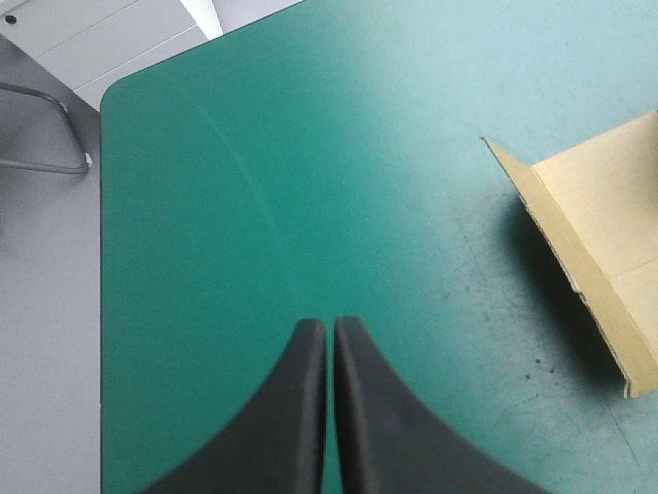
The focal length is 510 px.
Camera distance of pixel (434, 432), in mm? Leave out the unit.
72

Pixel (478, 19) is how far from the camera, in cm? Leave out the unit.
50.0

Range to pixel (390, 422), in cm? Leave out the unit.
7.4

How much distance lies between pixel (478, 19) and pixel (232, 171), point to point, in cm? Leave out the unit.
28.6

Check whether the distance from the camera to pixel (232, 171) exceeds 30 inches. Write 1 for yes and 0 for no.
0

